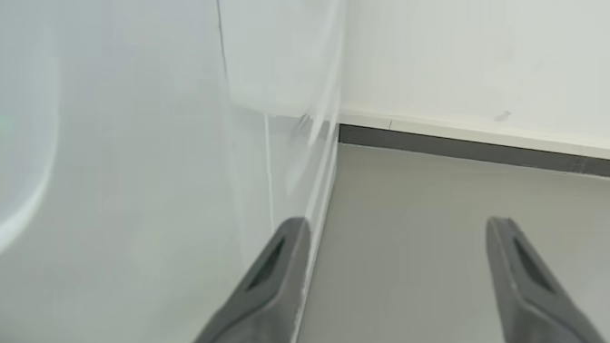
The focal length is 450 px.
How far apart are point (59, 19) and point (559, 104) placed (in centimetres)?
80.7

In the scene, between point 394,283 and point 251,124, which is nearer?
point 251,124

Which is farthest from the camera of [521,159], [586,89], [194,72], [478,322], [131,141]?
[521,159]

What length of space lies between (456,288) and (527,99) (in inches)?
15.65

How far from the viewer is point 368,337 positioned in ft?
1.85

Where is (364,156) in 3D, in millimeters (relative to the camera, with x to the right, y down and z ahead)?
(118, -31, 891)

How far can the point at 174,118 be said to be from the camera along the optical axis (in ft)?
0.71

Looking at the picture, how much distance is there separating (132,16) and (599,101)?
0.82m

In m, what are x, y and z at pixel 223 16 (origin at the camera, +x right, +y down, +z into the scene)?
(-0.031, -0.062, 0.193)

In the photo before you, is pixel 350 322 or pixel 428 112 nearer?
pixel 350 322

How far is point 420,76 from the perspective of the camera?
817 mm

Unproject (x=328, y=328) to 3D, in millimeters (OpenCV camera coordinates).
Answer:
(30, 206, 581)

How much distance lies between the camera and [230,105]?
21.4 centimetres

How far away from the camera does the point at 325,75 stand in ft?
1.81

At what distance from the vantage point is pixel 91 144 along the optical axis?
0.777 ft

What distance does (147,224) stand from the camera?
0.870 ft

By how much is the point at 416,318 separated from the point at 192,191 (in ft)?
1.45

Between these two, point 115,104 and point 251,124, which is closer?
point 115,104

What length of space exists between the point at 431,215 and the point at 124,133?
23.90 inches

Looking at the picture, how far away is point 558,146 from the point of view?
2.637ft

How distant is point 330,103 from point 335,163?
23.4cm

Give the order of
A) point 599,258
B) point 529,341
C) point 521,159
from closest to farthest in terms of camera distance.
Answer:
point 529,341 < point 599,258 < point 521,159

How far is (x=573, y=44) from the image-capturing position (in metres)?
0.71
